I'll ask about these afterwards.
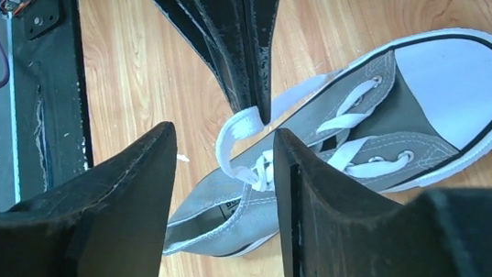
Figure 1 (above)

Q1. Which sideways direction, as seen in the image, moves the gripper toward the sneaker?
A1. right

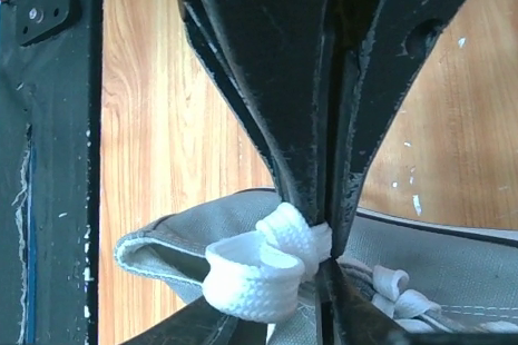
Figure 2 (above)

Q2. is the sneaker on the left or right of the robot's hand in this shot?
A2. right

